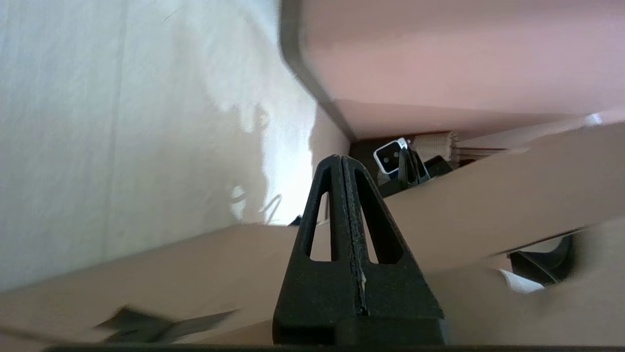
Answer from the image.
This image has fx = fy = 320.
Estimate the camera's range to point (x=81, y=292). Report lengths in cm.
20
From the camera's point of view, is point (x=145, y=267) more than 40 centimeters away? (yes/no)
no
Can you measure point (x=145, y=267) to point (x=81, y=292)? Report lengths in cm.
5
